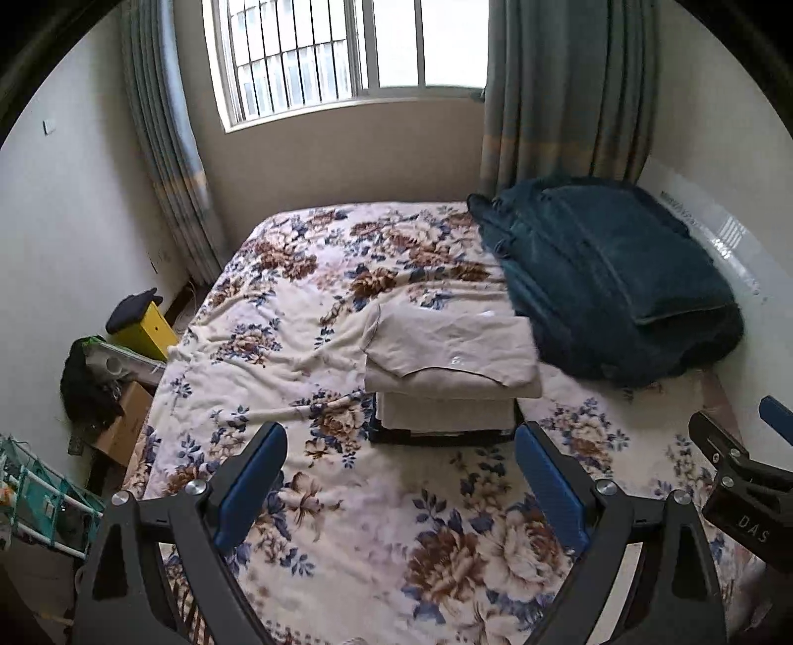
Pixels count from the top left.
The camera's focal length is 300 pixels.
Question: One statement says the yellow box near (149, 337) is right of the image centre; another says it is left. Which should be rejected, the first or the second?
(A) the first
(B) the second
Answer: (A)

Question: To move the yellow box near (149, 337) away from the middle of the image, do I slide it right or left?
(A) left
(B) right
Answer: (A)

